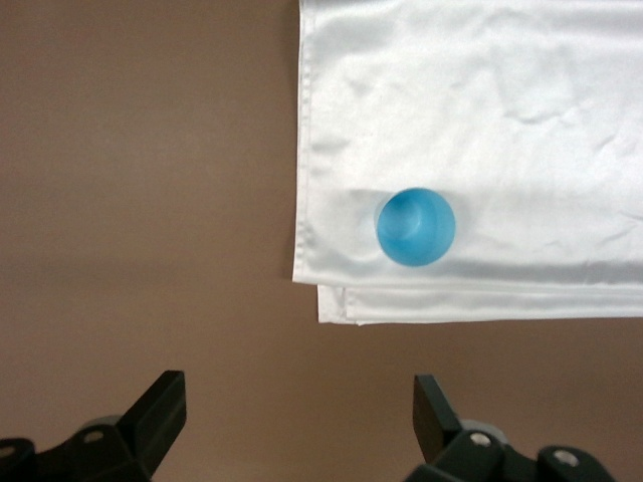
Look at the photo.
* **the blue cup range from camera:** 0.411 m
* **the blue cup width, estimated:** 0.080 m
